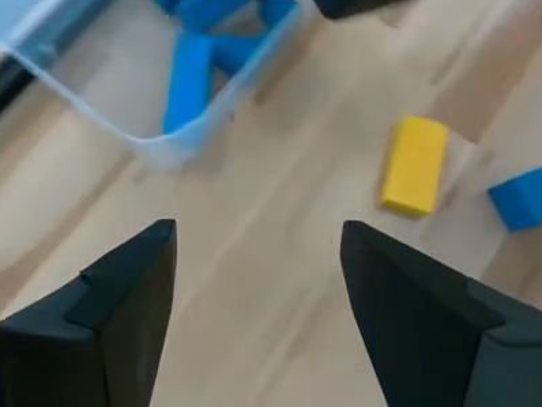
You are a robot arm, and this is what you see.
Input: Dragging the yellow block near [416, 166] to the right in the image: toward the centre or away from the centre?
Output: away from the centre
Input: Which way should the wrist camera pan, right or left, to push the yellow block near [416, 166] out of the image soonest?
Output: left
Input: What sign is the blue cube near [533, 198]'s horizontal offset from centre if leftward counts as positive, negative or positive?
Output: negative
